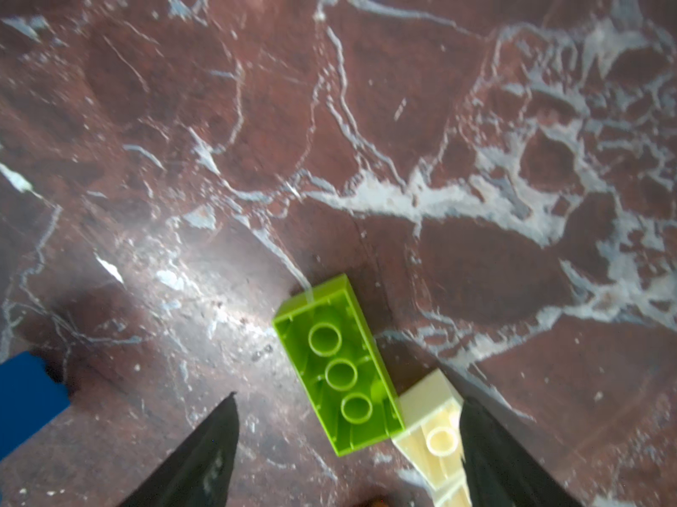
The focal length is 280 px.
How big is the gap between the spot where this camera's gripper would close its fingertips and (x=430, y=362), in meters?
0.059

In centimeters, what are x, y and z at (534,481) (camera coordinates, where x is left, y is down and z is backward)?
(-4.3, 4.6, -6.2)

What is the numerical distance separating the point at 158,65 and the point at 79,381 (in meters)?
0.145

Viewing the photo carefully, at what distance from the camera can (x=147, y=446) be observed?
0.155 meters

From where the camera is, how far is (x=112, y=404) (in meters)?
0.150

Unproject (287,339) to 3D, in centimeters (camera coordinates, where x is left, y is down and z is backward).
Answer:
(2.0, 3.2, -11.5)

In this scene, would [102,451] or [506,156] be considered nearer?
[506,156]

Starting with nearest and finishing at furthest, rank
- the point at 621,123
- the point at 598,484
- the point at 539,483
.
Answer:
1. the point at 539,483
2. the point at 621,123
3. the point at 598,484

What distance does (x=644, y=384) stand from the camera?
0.450 feet

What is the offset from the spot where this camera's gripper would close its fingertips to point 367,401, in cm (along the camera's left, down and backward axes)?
(-0.9, 0.9, -2.6)

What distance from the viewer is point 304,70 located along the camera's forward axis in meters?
0.113

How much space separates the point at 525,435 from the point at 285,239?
0.153 m

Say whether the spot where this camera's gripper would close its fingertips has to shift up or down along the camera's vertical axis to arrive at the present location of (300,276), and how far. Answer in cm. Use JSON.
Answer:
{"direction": "up", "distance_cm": 4.0}

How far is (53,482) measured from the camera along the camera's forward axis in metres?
0.162

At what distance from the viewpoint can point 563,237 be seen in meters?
0.123

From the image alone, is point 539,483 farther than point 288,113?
No

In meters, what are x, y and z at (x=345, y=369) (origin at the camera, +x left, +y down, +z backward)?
(-0.003, 0.046, -0.121)

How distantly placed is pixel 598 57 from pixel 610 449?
176mm

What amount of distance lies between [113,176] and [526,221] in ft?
0.589

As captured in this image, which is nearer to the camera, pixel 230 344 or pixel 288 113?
pixel 288 113

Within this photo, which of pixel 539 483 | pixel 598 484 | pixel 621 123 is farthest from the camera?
pixel 598 484

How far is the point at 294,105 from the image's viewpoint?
0.381 ft

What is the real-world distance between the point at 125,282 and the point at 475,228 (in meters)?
0.161

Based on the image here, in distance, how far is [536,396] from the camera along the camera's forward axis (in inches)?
5.53

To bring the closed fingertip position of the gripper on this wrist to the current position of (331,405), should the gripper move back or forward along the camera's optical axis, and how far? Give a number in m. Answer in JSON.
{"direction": "forward", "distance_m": 0.029}

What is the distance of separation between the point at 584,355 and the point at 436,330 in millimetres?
74

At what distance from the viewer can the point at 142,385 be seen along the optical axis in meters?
0.147
